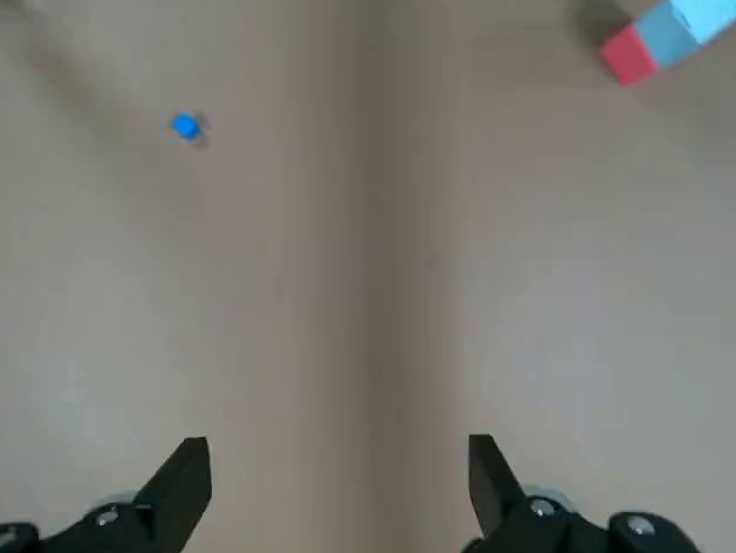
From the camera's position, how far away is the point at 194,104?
0.568m

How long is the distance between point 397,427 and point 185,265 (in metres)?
0.350

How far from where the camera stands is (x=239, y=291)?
590mm

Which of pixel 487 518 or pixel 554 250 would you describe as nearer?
pixel 487 518

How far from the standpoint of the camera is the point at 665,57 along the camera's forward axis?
0.467 metres

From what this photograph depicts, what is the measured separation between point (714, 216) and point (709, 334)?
0.155 meters

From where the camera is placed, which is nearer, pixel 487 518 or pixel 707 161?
pixel 487 518

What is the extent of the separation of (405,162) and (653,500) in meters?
0.561

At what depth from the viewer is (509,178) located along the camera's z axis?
577mm

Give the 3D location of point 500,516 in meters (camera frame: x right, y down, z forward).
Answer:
(0.030, 0.055, 0.103)

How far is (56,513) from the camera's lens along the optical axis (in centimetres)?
59.1

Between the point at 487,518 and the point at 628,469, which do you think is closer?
the point at 487,518

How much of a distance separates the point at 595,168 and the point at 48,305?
72.2cm

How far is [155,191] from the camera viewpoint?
57.8 cm

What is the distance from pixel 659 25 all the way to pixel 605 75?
122 mm

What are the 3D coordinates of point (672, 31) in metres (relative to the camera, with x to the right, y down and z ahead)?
(0.297, -0.240, 0.441)

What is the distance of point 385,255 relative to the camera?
1.941 ft

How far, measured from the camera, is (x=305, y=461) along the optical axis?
23.50 inches

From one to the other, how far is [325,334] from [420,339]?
0.124m

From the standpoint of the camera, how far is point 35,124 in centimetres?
56.1

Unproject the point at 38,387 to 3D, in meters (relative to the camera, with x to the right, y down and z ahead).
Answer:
(-0.429, 0.144, 0.583)
